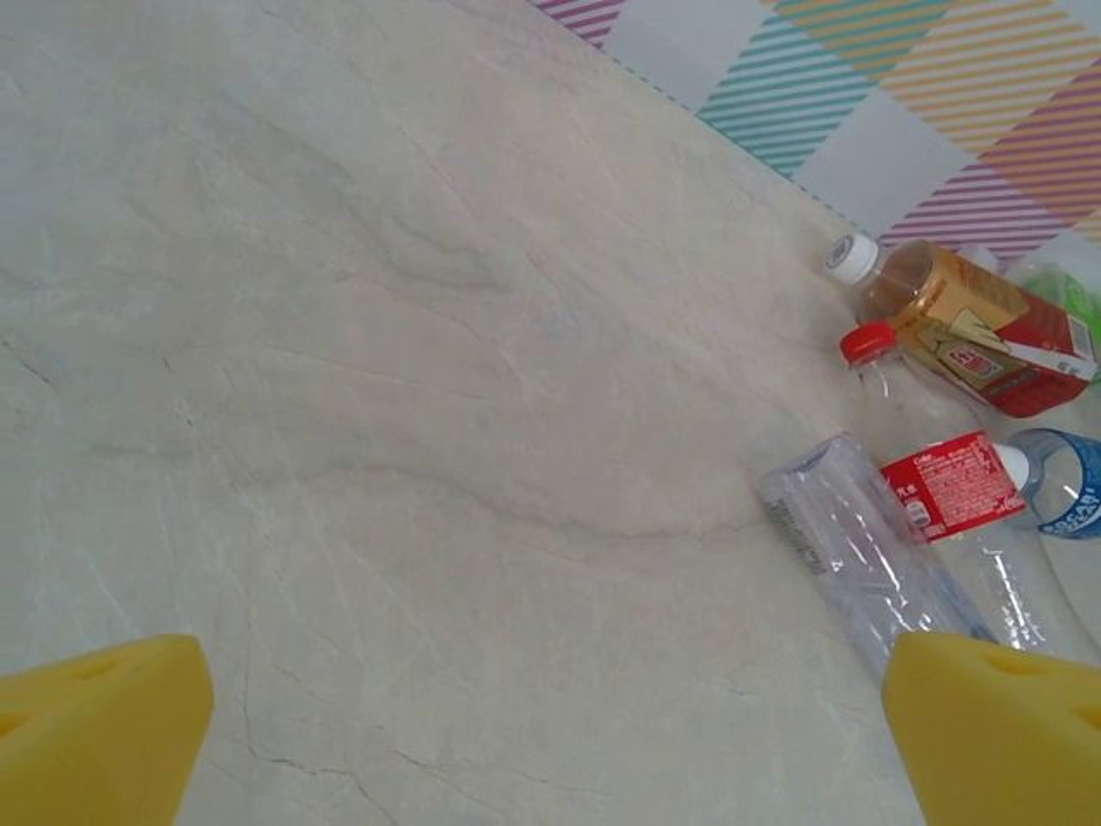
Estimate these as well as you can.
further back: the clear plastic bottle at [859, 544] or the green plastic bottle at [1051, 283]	the green plastic bottle
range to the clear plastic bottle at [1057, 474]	38.8 centimetres
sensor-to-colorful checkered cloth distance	45.1 centimetres
